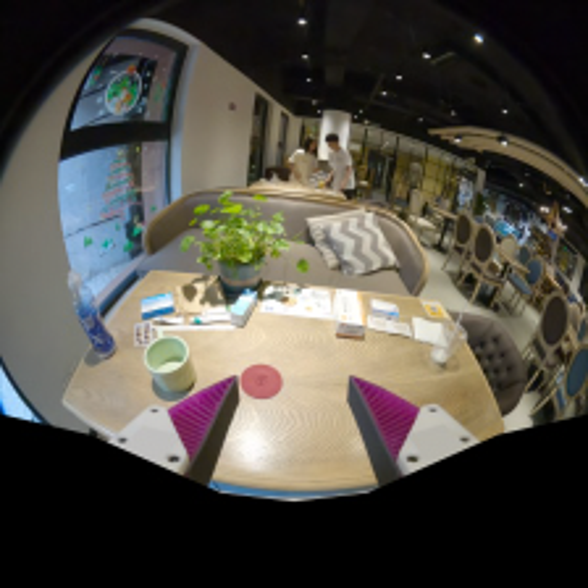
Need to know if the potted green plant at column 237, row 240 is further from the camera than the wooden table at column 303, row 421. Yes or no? yes
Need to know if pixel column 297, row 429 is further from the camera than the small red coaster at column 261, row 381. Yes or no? no
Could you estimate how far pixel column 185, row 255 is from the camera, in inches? 49.6 inches
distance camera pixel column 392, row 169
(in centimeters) 516.6 centimeters
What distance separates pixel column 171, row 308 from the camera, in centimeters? 59.6 centimeters
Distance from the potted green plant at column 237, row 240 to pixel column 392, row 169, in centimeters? 624.5 centimeters
